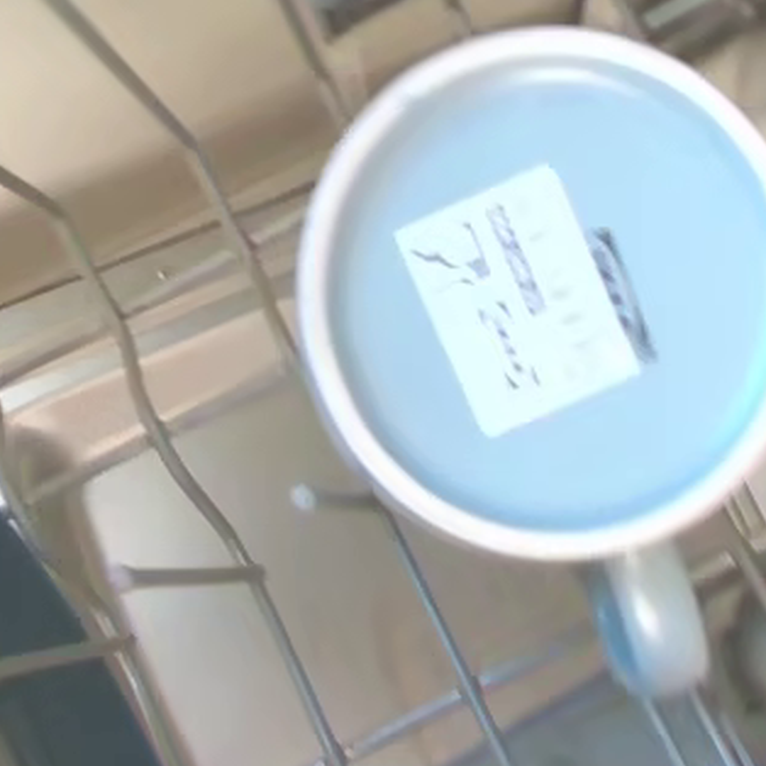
Input: To pick up the white label at (501, 264), how wide is it across? Answer in a sentence.
Output: A grasp on the white label at (501, 264) requires a jaw opening of about 2.5 cm.
Input: Where along the depth axis is the white label at (501, 264), counting from the camera? Answer in a sentence.
Output: Looking through the camera, the white label at (501, 264) is about 21.4 cm away.
